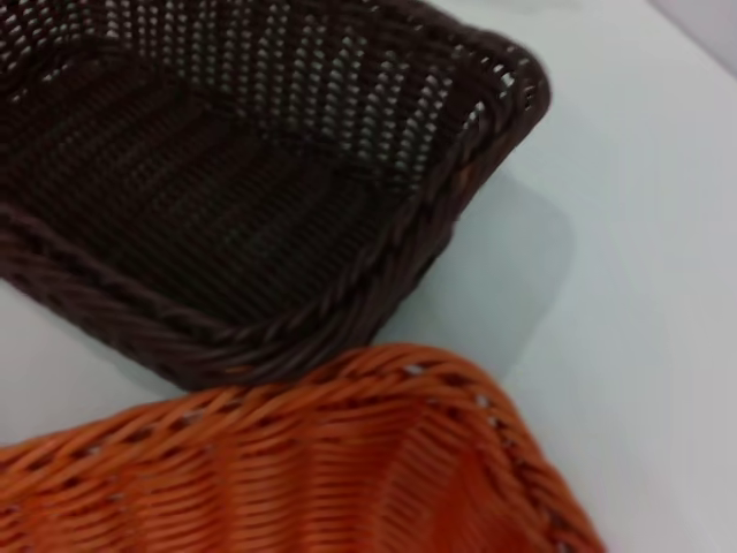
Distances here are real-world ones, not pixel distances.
- distance from pixel [218, 300] to pixel [479, 38]: 18 centimeters
- camera depth of pixel [218, 300]: 35 centimeters
- pixel [479, 38] camera depth: 33 centimeters
- measured depth of pixel [568, 234]: 40 centimeters
- depth at pixel [441, 311]: 36 centimeters
- pixel [438, 305] depth from viewpoint: 36 centimeters
- depth to pixel [602, 512]: 30 centimeters
- est. distance pixel [438, 305] to pixel [568, 234]: 9 centimeters
